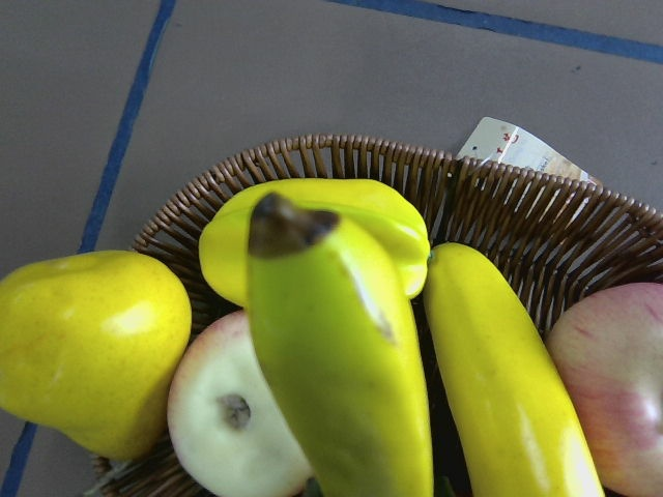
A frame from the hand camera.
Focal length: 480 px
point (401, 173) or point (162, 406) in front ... Point (162, 406)
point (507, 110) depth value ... 26.5 centimetres
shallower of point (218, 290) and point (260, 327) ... Point (260, 327)
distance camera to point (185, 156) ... 28.6 centimetres
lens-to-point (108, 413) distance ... 18.1 centimetres
